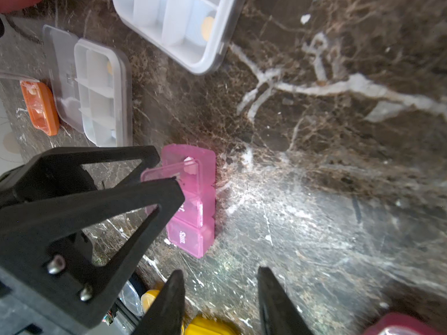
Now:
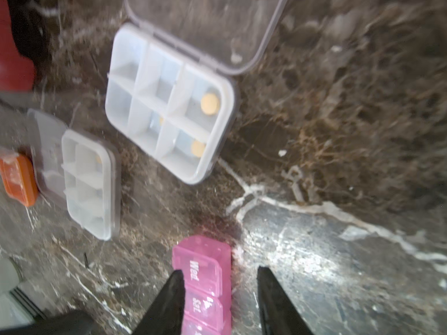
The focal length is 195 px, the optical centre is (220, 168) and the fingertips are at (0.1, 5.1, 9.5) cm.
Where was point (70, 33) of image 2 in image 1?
out of view
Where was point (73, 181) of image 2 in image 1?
[86, 97]
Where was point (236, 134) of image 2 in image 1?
[251, 6]
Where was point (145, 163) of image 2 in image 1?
[155, 69]
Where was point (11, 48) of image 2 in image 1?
out of view
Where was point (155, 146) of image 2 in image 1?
[162, 32]
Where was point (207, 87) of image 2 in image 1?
out of view
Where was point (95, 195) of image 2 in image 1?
[107, 108]
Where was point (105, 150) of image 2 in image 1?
[115, 54]
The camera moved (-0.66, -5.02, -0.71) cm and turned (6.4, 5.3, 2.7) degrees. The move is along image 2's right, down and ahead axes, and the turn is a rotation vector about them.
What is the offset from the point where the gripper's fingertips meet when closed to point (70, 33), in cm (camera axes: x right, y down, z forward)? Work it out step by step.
Match in image 1: out of view, so can't triangulate
Depth ≈ 16.8 cm
Right of the camera ≈ -13.0 cm
Down from the camera ≈ -10.9 cm
Offset = (right, down, depth) - fingertips = (-13.0, -10.9, 16.8) - (0.1, 5.1, 9.5) = (-13.1, -16.0, 7.3) cm
Between the fingers? no
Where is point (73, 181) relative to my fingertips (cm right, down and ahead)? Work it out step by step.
Match in image 1: (86, 97)
Lens distortion: small, but non-square pixels can throw off triangulation
Depth ≈ 19.8 cm
Right of the camera ≈ -15.1 cm
Down from the camera ≈ 1.2 cm
Offset = (right, down, depth) - fingertips = (-15.1, 1.2, 19.8) - (0.1, 5.1, 9.5) = (-15.2, -3.9, 10.3) cm
Between the fingers? no
